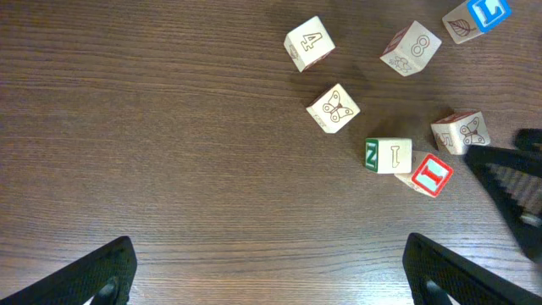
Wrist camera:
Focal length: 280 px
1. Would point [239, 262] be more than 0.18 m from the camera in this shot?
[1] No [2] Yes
[2] Yes
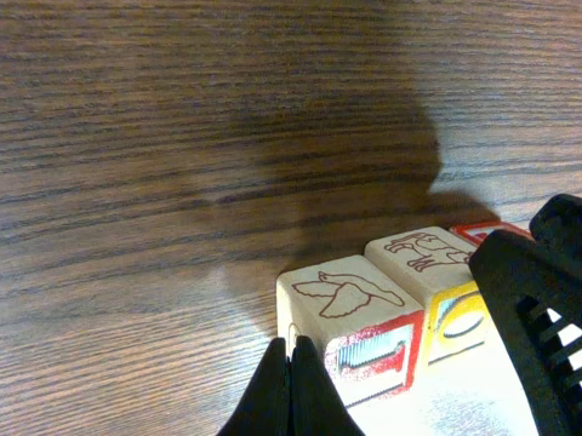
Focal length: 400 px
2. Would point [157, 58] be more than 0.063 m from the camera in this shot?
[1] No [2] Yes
[2] Yes
